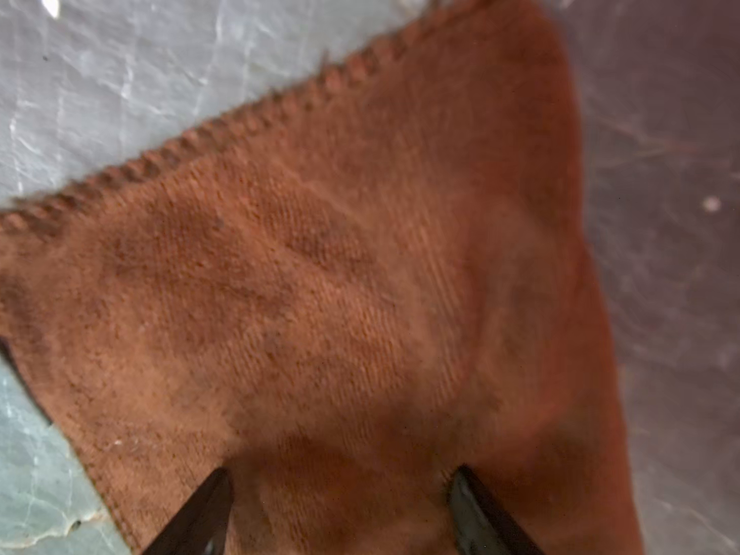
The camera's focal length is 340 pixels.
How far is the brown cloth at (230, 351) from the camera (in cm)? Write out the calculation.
True size ≈ 15.5 cm
Endpoints: (21, 382), (601, 296)
Size in the image = √((601 - 21)² + (382 - 296)²) = 586 px
Distance from the camera = focal length · true size / size in the image = 340 · 15.5 / 586 = 9.0 cm
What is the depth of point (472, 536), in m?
0.082
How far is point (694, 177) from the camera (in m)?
0.075
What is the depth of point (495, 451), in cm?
9.1
